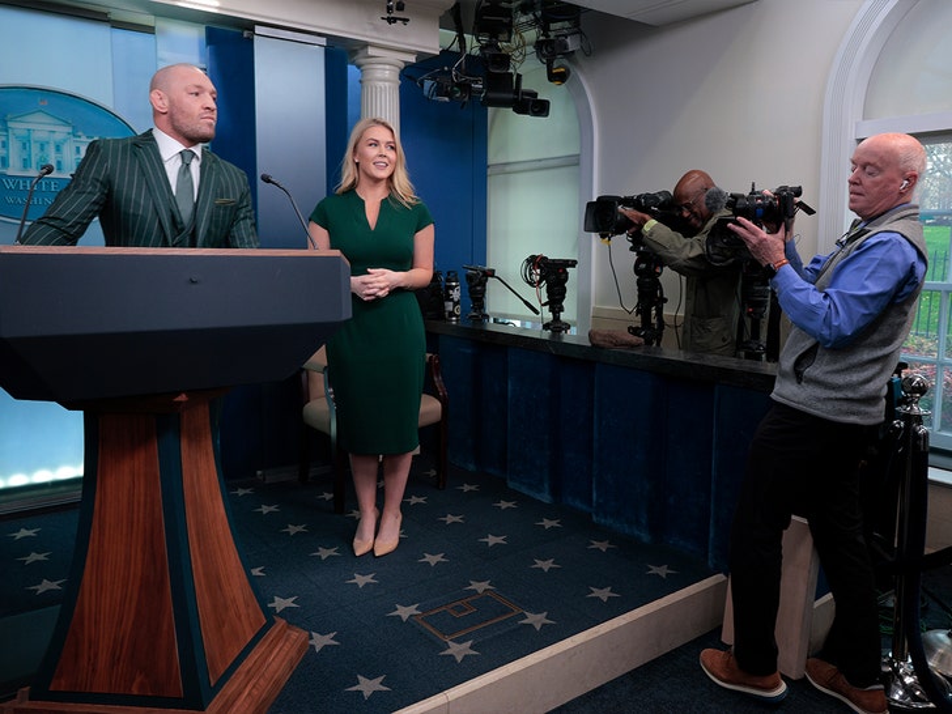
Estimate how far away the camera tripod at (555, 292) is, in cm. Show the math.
Opposite edges: (550, 257), (550, 332)
Actual span: about 37.0 cm
Apparent span = 332 - 257 = 75 px
Focal length: about 770 px
Depth = focal length * actual span / apparent span = 770 * 37.0 / 75 = 379.9 cm
